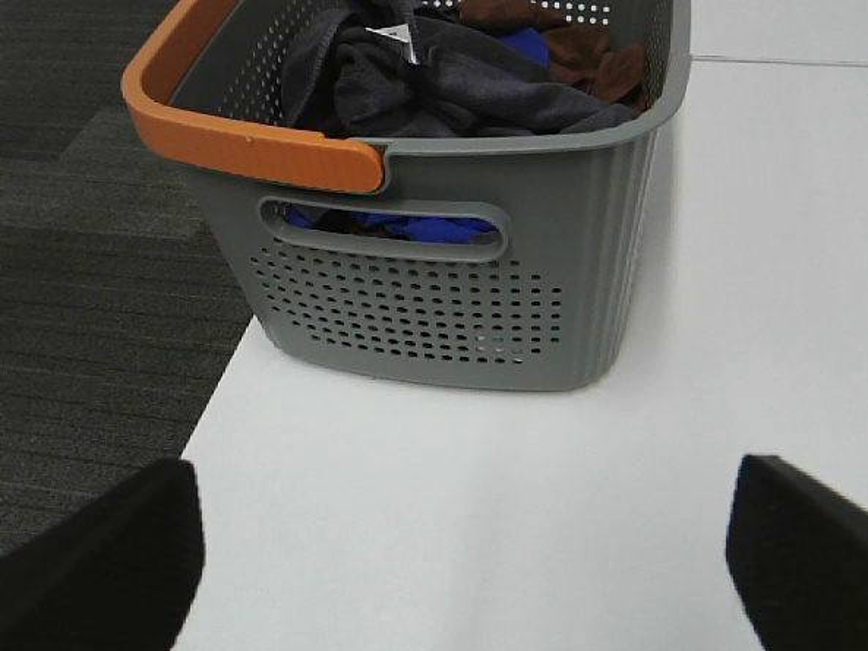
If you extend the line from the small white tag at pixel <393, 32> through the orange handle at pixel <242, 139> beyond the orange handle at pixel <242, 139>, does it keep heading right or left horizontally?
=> left
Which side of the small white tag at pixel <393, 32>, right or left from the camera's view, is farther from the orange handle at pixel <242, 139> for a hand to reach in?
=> right
